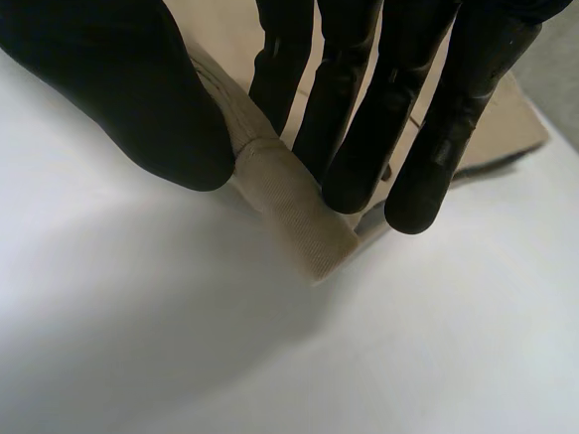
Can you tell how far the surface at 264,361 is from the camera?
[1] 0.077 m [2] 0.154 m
2
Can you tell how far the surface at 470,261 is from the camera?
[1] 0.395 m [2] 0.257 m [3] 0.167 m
2
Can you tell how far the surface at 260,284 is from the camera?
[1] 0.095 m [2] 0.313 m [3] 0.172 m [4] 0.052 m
3
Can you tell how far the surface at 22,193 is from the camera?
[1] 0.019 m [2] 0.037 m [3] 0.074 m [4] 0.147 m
4
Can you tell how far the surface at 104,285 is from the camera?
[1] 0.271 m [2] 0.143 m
2
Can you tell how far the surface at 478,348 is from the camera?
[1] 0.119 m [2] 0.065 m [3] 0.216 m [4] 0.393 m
3
